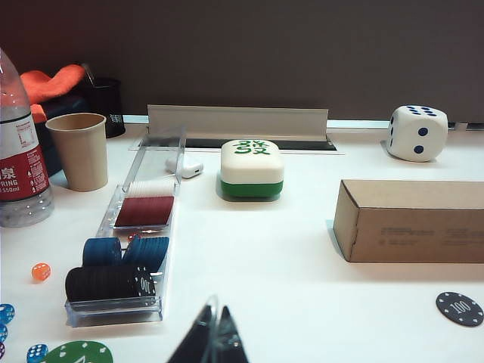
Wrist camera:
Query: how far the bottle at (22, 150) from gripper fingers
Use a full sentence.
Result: The Euclidean distance from the gripper fingertips to the bottle at (22, 150) is 37 centimetres.
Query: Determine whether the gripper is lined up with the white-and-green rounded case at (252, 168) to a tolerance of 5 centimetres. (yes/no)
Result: no
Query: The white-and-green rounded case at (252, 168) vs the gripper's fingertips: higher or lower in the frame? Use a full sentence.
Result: The white-and-green rounded case at (252, 168) is higher in the frame.
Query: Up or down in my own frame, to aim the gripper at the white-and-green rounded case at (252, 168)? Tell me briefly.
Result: The gripper should go down.
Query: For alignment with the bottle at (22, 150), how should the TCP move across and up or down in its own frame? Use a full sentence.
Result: The gripper should go 24 centimetres to the left and 7 centimetres down.
